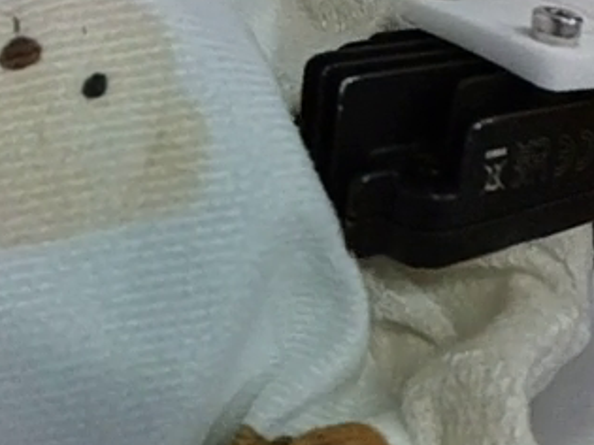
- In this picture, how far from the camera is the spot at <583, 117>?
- Its depth is about 8.1 cm.
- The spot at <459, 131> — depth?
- About 7.6 cm.
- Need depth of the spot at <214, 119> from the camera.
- It's about 7.1 cm away.
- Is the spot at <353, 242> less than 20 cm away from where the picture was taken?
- Yes.
